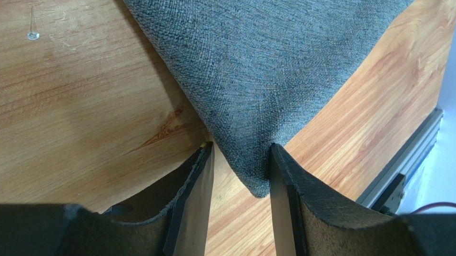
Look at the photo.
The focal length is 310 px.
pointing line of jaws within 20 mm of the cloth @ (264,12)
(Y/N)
N.
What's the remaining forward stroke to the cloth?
46 mm along the approach axis.
